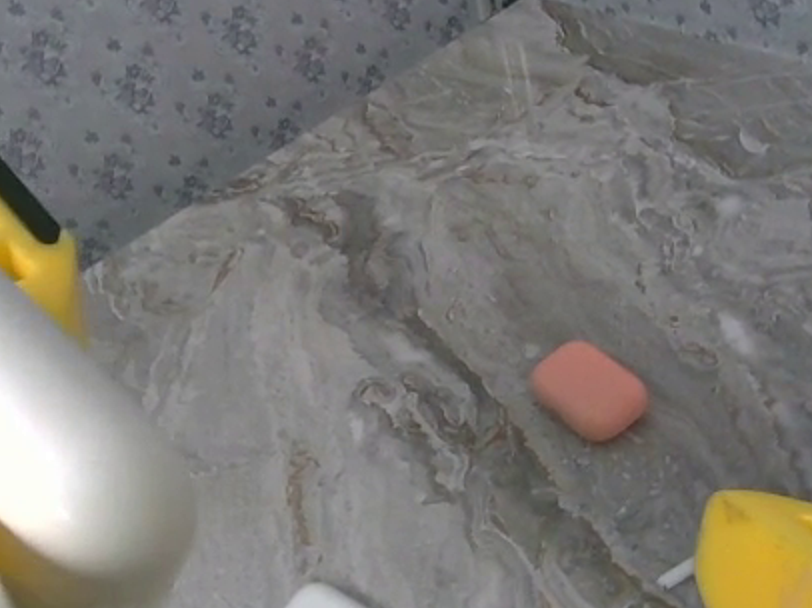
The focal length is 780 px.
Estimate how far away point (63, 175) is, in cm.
71.9
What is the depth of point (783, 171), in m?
0.523
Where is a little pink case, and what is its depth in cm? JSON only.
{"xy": [587, 389], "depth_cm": 41.9}
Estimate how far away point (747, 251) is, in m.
0.481
